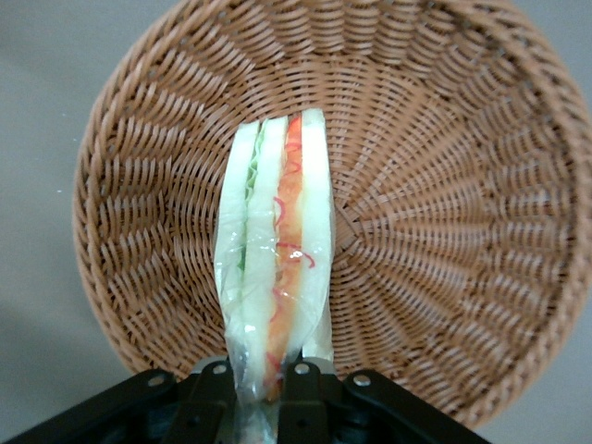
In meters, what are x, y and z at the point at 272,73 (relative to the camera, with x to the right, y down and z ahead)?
(-0.016, -0.096, 0.224)

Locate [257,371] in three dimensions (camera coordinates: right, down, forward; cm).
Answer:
(-1.5, 5.2, 12.8)

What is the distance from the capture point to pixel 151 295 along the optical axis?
0.234 m

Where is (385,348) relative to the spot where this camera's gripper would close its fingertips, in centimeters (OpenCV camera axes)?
(7.4, 3.4, 9.2)

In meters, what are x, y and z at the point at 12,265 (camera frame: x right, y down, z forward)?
(-0.213, 0.029, 0.265)

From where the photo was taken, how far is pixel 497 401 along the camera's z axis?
0.213 m

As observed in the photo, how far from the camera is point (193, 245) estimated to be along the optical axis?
0.246 m

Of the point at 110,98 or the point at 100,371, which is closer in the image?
the point at 110,98

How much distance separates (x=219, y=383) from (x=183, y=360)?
14.0 centimetres

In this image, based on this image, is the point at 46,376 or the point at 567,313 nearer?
the point at 567,313

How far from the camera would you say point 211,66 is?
0.675 feet

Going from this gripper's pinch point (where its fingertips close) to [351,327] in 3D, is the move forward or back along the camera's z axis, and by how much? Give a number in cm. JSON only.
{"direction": "forward", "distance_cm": 9.0}

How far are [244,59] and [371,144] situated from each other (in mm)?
93

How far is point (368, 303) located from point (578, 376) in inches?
6.91

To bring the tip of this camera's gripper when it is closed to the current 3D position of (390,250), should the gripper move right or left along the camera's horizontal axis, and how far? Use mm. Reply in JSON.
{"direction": "right", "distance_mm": 74}

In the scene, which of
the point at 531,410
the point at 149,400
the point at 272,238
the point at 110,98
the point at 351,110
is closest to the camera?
the point at 149,400

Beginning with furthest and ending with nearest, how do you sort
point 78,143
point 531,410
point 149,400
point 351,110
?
point 531,410
point 78,143
point 351,110
point 149,400

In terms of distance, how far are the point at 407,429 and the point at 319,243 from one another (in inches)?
3.00

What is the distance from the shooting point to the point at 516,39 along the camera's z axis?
6.88 inches

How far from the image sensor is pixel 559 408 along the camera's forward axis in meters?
0.277

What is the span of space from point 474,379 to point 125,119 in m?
0.258

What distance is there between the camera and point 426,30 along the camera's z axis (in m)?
0.190

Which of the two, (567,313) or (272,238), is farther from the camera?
(567,313)

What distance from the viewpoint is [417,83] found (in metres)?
0.222

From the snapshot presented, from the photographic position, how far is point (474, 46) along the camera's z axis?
0.185 metres

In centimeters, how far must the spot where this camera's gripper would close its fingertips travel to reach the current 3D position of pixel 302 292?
3.7

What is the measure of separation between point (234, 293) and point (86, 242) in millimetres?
118
